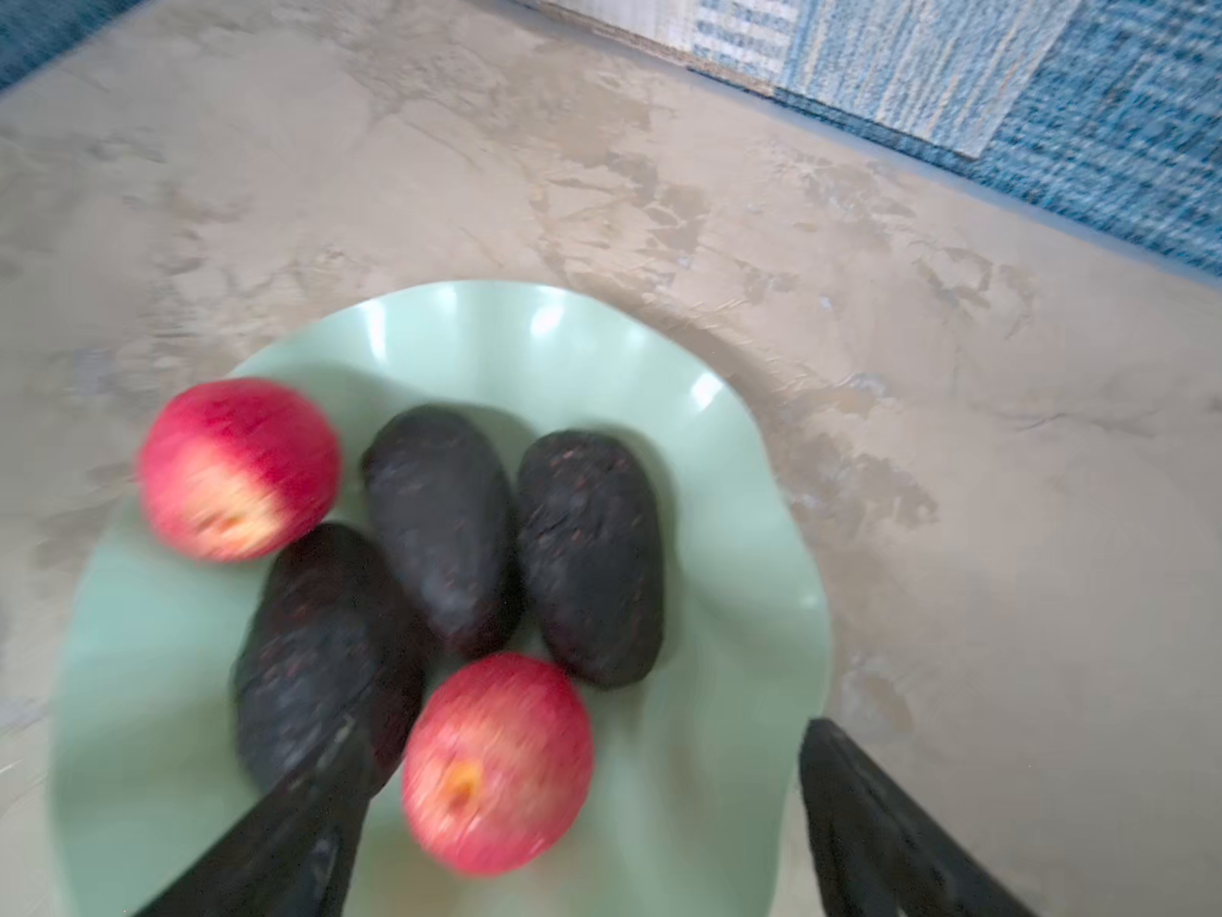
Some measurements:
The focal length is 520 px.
The way the dark bumpy avocado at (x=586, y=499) must go, vertically in the frame, to land at the red apple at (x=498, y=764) is down.
As the camera sees it, getting the dark bumpy avocado at (x=586, y=499) to the mint-green fruit bowl at (x=540, y=360) takes a move of 0.019 metres left, 0.050 metres up and 0.034 metres forward.
